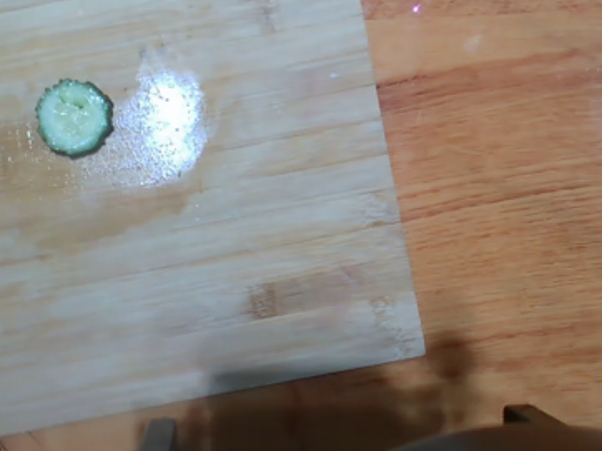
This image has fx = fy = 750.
If this photo were printed on thin paper and viewed from the printed side, on which side would the wooden board located at (45,288) be: left or right?
Answer:
left
Would turning the camera right reduce the error in centring the cucumber?
Answer:
no
